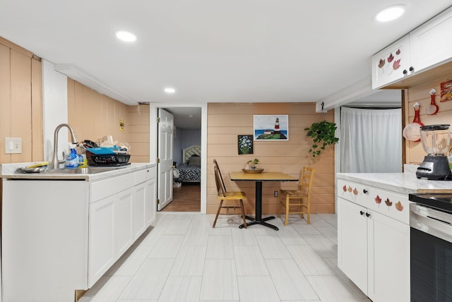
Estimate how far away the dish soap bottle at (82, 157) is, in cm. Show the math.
Endpoints: (80, 143), (83, 167)
Real size ≈ 30.1 cm
Size in the image = √((83 − 80)² + (167 − 143)²) = 24 px
Focal length ≈ 210 px
Distance from the camera = focal length × real size / size in the image = 210 × 30.1 / 24 = 263.4 cm
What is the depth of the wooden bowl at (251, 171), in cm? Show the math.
Endpoints: (242, 171), (263, 171)
Real size ≈ 36.5 cm
Size in the image = 263 − 242 = 21 px
Distance from the camera = focal length × real size / size in the image = 210 × 36.5 / 21 = 365.0 cm
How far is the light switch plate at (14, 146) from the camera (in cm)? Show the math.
Endpoints: (5, 145), (22, 145)
Real size ≈ 14.7 cm
Size in the image = 22 − 5 = 17 px
Distance from the camera = focal length × real size / size in the image = 210 × 14.7 / 17 = 181.6 cm
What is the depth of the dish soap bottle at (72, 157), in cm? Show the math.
Endpoints: (71, 143), (71, 168)
Real size ≈ 27.4 cm
Size in the image = 168 − 143 = 25 px
Distance from the camera = focal length × real size / size in the image = 210 × 27.4 / 25 = 230.2 cm
